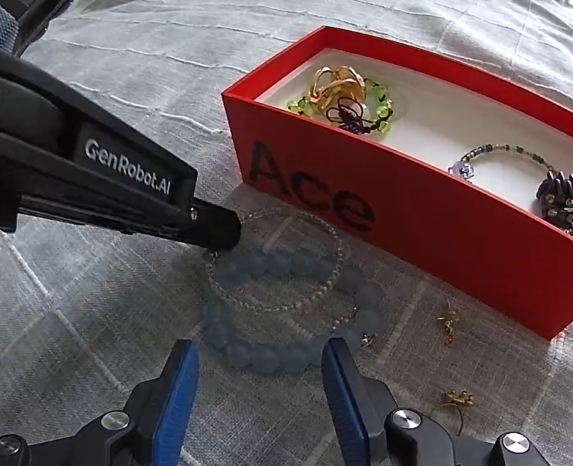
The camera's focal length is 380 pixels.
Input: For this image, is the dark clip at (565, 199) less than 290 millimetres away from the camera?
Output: Yes.
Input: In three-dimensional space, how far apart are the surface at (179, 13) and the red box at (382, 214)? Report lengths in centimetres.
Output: About 39.5 centimetres apart.
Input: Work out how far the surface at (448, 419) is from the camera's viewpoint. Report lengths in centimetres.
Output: 12.2 centimetres.
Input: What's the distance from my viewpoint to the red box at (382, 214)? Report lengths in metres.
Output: It's 0.153 metres away.
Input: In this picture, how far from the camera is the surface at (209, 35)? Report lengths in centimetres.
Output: 33.5 centimetres.
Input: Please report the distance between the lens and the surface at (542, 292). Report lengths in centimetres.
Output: The surface at (542, 292) sits about 12.1 centimetres away.
